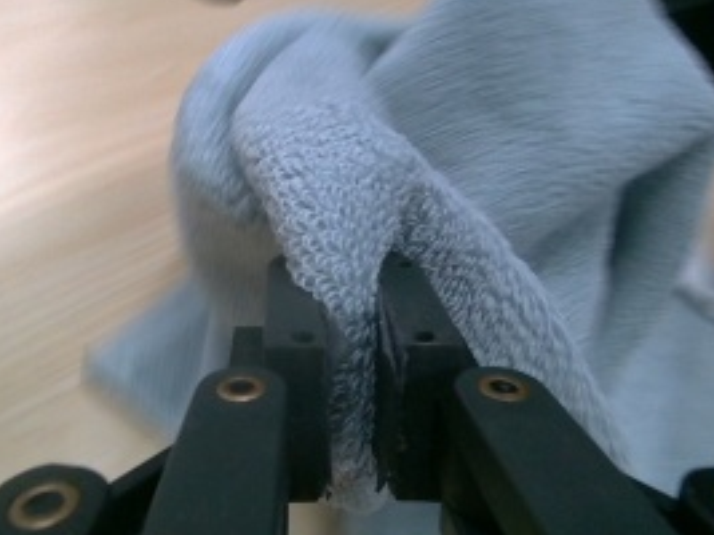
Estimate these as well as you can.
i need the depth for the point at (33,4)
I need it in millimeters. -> 379 millimeters
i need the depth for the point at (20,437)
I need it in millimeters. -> 187 millimeters
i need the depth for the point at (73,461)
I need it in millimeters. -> 188 millimeters
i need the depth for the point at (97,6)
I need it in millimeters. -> 404 millimeters
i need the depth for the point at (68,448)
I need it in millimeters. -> 191 millimeters
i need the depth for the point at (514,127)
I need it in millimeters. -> 173 millimeters
